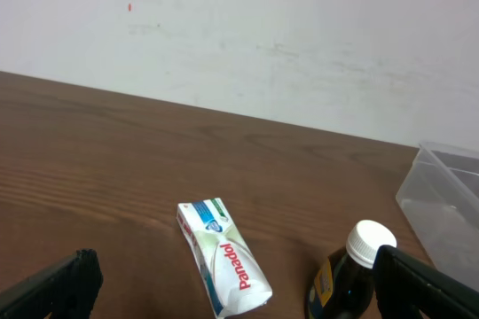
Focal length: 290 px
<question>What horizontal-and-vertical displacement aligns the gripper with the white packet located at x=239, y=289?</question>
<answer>right by 0.7 centimetres, then down by 13.3 centimetres</answer>
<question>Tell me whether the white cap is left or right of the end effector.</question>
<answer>right</answer>
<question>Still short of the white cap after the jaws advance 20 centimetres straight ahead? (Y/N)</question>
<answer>N</answer>
